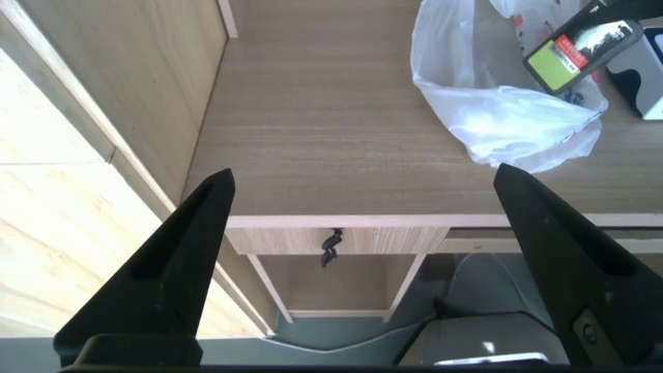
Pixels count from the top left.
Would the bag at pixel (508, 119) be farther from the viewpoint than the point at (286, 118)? No
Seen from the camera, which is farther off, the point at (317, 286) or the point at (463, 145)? The point at (317, 286)
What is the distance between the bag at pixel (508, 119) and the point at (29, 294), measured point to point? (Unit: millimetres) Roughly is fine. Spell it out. Seven hundred seventy-two millimetres
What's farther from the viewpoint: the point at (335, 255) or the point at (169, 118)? The point at (335, 255)
